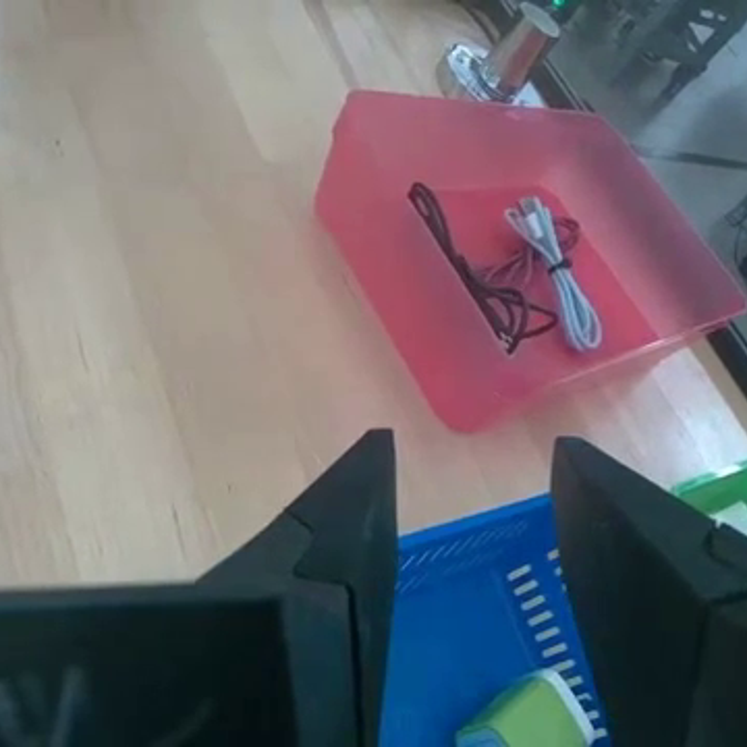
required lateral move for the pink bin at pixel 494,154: right
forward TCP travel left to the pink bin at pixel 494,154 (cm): 39.7
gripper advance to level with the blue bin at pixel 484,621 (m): 0.141
